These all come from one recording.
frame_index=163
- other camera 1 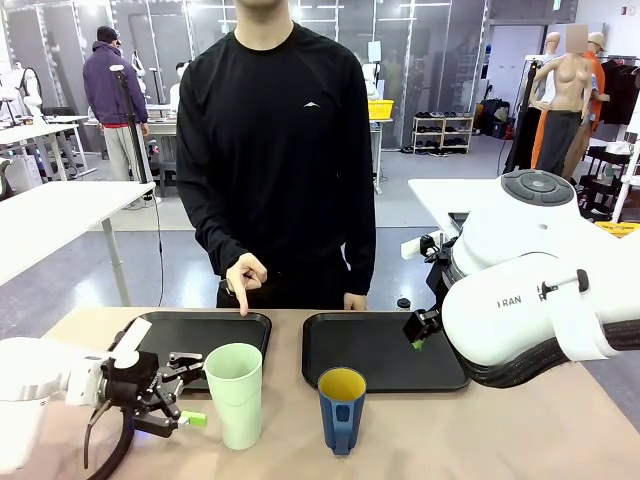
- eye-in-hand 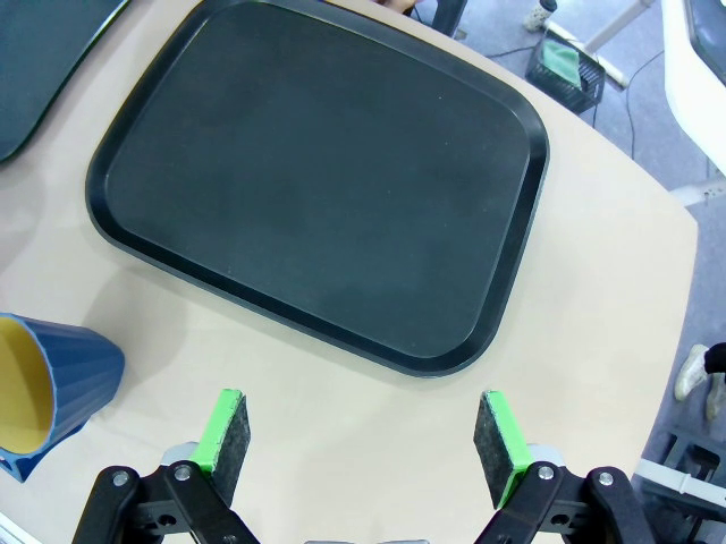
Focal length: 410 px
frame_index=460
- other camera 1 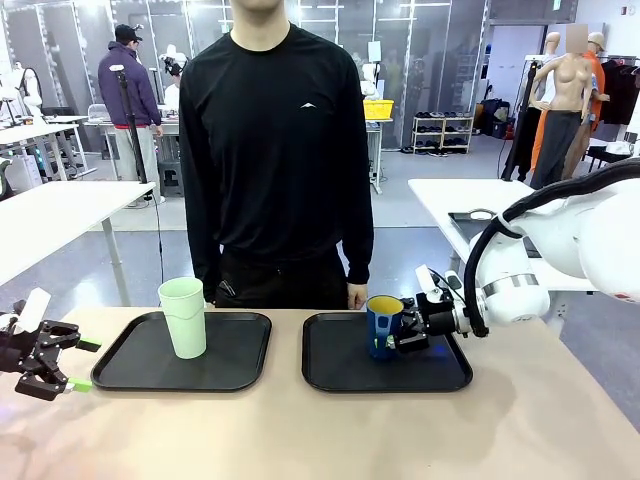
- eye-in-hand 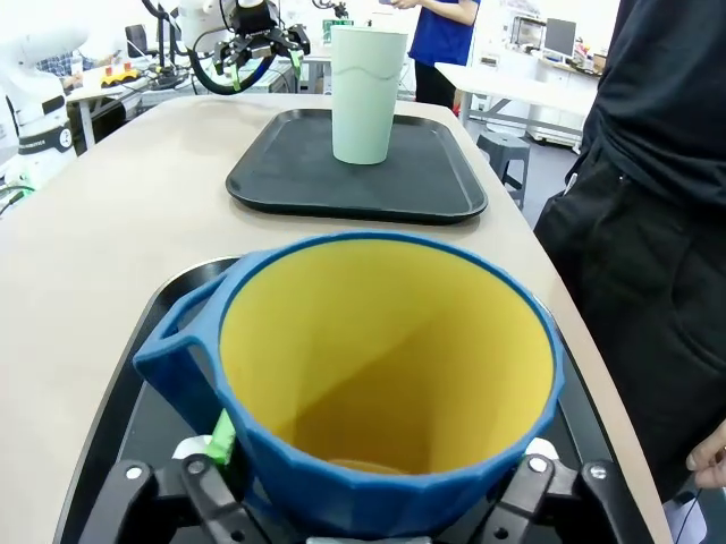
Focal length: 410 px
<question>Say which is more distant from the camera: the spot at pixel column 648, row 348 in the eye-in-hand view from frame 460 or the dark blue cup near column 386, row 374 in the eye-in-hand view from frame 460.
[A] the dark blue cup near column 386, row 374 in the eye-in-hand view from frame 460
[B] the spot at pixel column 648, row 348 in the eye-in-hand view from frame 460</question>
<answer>B</answer>
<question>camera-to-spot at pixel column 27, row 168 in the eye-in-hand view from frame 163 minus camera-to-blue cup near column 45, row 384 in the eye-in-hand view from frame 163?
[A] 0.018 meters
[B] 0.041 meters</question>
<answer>B</answer>
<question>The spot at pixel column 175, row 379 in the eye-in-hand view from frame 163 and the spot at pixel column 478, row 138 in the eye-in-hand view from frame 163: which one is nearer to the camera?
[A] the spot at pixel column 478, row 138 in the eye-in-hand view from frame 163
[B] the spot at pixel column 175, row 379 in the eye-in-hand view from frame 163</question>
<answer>B</answer>
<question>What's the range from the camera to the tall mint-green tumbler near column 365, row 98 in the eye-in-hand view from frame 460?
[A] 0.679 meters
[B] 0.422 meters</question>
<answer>B</answer>
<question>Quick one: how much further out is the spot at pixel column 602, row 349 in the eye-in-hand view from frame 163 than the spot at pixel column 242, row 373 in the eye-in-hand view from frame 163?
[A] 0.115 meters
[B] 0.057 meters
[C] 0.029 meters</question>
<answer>B</answer>
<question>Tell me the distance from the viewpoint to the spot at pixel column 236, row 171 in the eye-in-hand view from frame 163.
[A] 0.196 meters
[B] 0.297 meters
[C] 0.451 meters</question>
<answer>B</answer>
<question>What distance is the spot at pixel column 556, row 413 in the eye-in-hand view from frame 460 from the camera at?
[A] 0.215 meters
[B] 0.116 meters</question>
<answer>A</answer>
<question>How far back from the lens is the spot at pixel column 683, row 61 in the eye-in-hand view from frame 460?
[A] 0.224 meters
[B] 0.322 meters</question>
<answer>A</answer>
